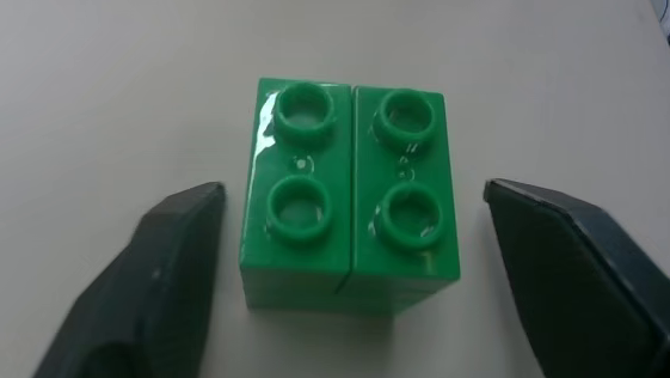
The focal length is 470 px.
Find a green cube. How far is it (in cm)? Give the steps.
Position in the image: (346, 194)
Edges: (294, 306), (297, 81)
Apparent size = √((297 - 294)² + (306 - 81)²) = 225 px
Real size ≈ 4.1 cm
Distance from the camera = focal length × real size / apparent size = 470 × 4.1 / 225 = 8.6 cm
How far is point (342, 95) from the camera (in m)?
0.087
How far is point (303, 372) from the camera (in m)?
0.088
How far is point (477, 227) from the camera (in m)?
0.102
